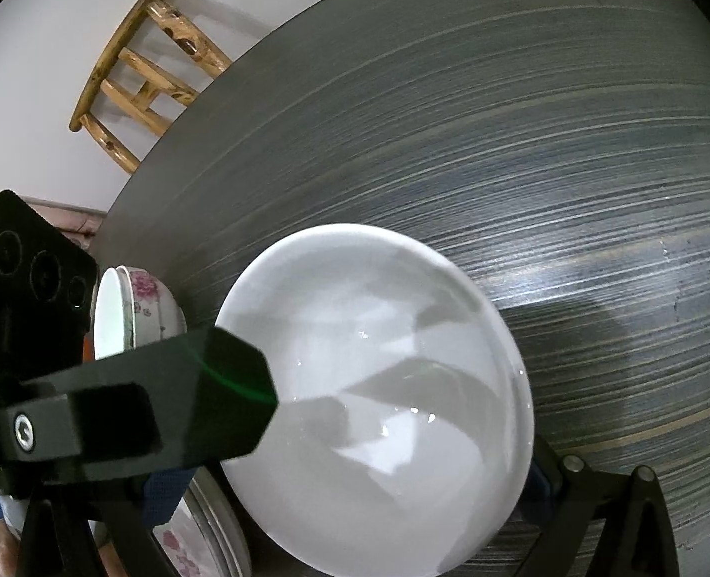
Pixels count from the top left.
### How far is the spot at pixel [466, 203] from the plain white plate at pixel [386, 404], in centimeters? No need to be exact. Reply in plain English.
My estimate is 10 centimeters.

### How far is the flowered bowl at pixel [137, 315] from the spot at pixel [331, 217], in centimeters? No need to be exact. Reply in plain English.
My estimate is 15 centimeters.

### How far is the spot at pixel [338, 388] from the spot at pixel [285, 511], in centimeters? No need to be exact. Reply in plain English.
My estimate is 6 centimeters.

### How far is the spot at pixel [563, 449] from the spot at pixel [304, 513], in centimeters? No need to be exact. Reply in plain English.
My estimate is 11 centimeters.

### How far does the camera sit from the spot at pixel [250, 54], in centimeters? No need to be exact. Reply in plain English.
About 26 centimeters from the camera.

### camera to the spot at pixel [331, 217] distance pls
In centimeters, please. No need to be exact. Reply in plain English.
It's roughly 16 centimeters from the lens.

